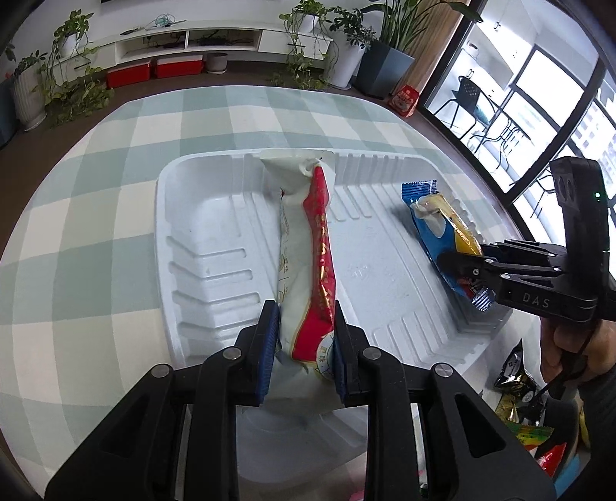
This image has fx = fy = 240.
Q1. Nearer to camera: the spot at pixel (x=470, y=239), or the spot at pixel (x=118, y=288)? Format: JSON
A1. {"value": "spot at pixel (x=118, y=288)"}

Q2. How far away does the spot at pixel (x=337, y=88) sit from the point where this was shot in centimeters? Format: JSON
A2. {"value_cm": 169.3}

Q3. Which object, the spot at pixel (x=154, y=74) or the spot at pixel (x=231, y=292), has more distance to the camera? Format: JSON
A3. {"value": "spot at pixel (x=154, y=74)"}

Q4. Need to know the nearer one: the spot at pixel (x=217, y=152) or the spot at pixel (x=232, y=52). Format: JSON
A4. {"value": "spot at pixel (x=217, y=152)"}

